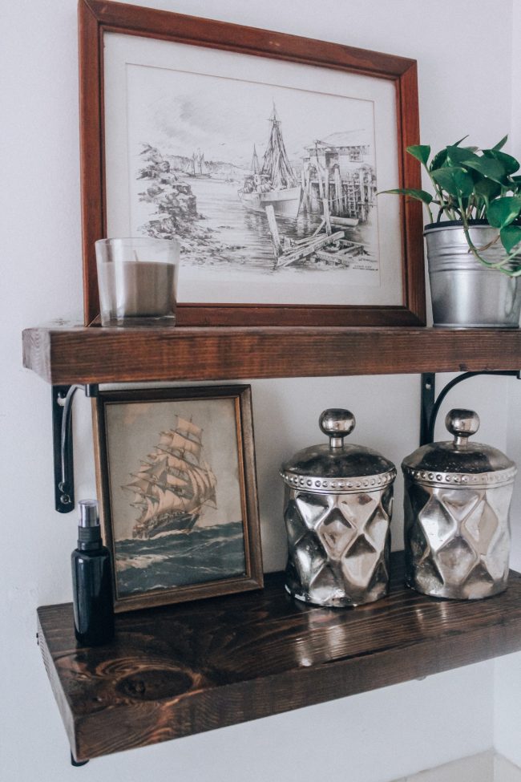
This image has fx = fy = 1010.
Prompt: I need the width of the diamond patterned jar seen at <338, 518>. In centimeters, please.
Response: Roughly 11 centimeters.

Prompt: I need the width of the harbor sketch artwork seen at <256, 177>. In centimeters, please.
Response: Roughly 29 centimeters.

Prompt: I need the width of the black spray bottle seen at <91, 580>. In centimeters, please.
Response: Roughly 4 centimeters.

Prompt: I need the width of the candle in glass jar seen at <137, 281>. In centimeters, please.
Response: Roughly 8 centimeters.

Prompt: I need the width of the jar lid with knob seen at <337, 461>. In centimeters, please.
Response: Roughly 11 centimeters.

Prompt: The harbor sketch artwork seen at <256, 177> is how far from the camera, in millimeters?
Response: Roughly 1109 millimeters.

